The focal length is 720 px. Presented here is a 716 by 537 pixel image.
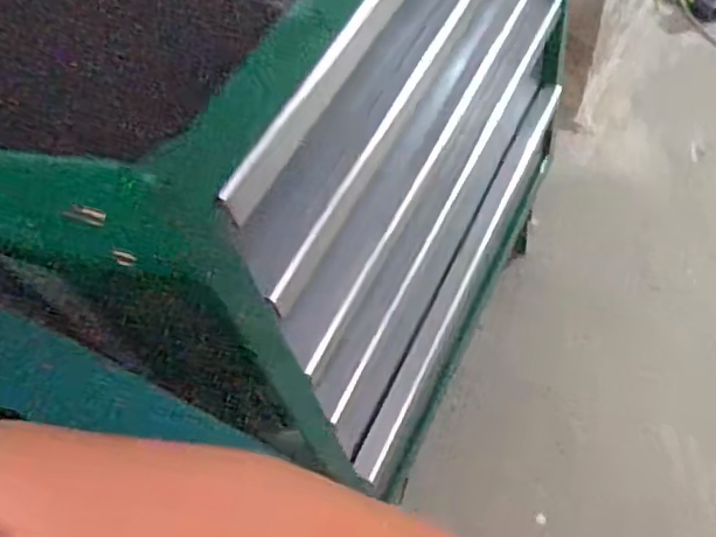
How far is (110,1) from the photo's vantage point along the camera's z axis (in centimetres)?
66.3

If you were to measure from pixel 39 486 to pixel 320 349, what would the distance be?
0.784ft

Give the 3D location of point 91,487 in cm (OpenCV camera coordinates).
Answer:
(-11.7, 9.6, 35.5)

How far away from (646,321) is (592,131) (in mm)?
388

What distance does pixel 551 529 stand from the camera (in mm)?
1030

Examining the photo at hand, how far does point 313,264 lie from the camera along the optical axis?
0.479m

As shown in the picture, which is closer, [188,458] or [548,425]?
[188,458]

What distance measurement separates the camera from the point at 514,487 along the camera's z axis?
104.2 cm

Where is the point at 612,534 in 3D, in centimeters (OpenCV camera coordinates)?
(36.0, 36.5, 101.7)

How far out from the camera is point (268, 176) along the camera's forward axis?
0.380 meters

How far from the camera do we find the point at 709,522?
3.277 ft

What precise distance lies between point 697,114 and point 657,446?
66.5 cm

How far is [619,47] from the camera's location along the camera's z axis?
54.33 inches

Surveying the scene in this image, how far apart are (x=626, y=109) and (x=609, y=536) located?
0.764m

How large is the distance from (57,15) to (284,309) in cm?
34.3

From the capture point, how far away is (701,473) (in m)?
1.013

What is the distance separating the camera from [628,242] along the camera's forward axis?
3.910ft

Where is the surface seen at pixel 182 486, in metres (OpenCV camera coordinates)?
(-0.084, 0.106, 0.386)

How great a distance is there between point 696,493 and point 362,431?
0.548 meters
